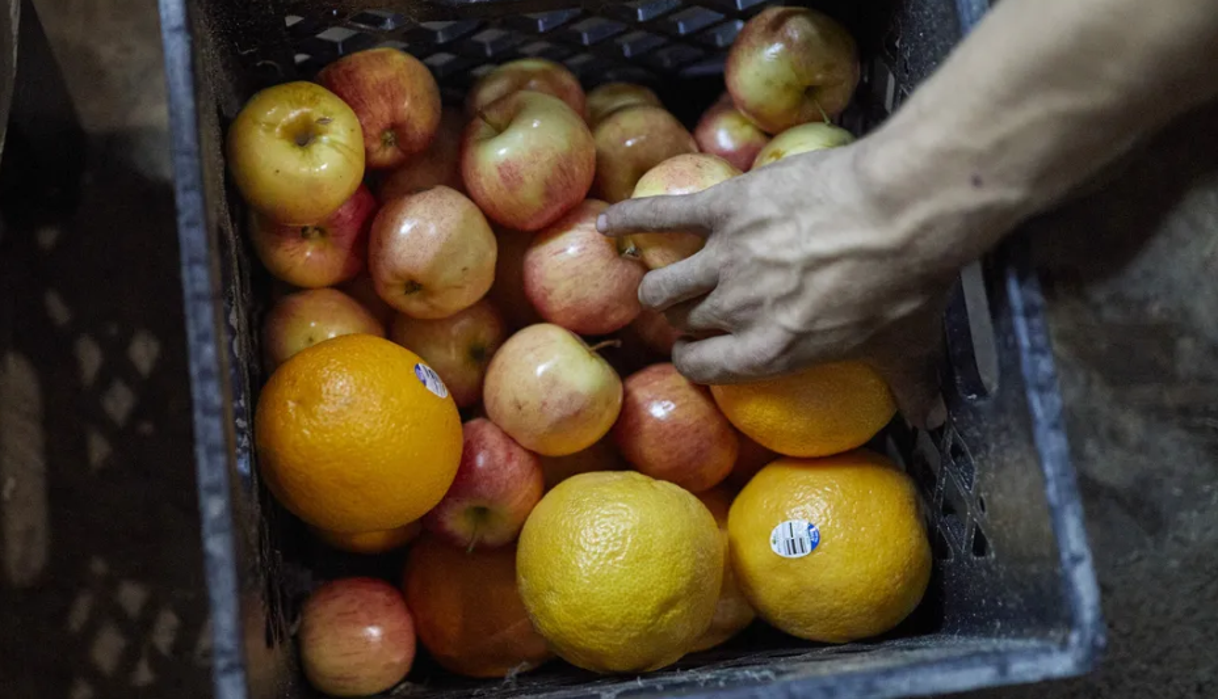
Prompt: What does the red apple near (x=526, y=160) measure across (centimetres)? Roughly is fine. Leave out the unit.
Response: 7

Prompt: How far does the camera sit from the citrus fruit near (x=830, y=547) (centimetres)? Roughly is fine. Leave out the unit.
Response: 59

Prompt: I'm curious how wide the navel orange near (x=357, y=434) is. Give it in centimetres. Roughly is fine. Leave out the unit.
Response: 9

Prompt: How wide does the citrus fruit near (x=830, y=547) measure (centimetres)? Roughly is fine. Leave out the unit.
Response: 9

